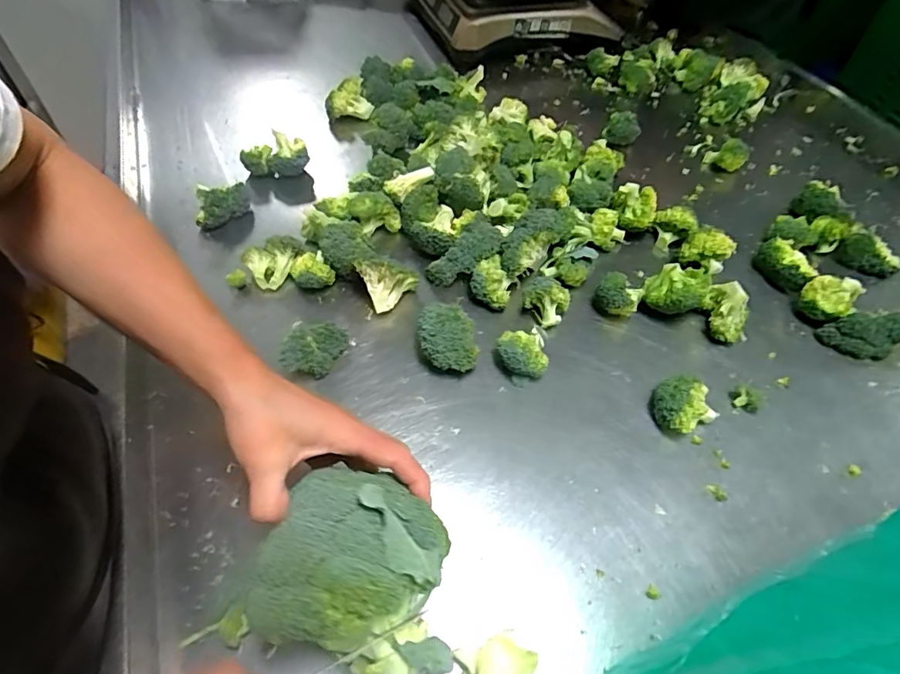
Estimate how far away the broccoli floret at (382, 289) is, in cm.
52.4
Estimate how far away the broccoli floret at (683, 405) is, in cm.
47.2
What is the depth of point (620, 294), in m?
0.535
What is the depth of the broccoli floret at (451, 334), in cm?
49.3
